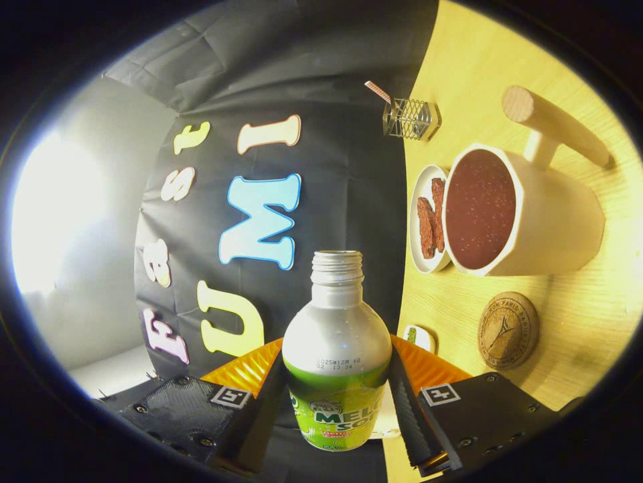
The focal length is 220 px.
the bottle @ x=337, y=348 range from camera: 0.092 m.
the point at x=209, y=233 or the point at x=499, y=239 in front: The point at x=499, y=239.
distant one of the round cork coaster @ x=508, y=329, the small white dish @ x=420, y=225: The small white dish.
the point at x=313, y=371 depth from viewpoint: 0.089 m.
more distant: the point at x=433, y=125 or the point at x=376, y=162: The point at x=376, y=162.
